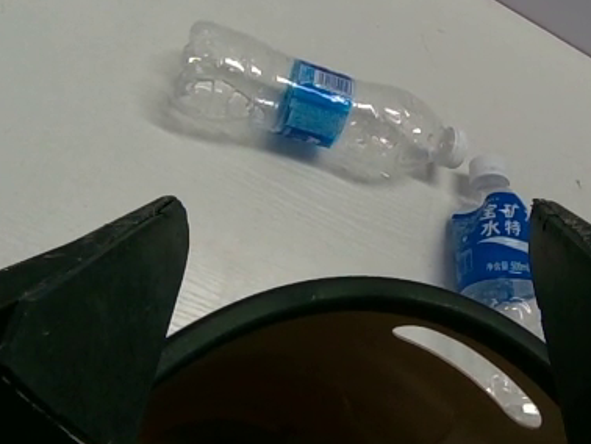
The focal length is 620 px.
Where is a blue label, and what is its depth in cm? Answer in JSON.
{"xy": [318, 93], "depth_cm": 43.2}
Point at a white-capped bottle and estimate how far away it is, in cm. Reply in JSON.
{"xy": [241, 88], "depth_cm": 43.1}
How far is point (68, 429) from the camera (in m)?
0.093
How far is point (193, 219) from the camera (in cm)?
41.9
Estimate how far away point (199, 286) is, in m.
0.401
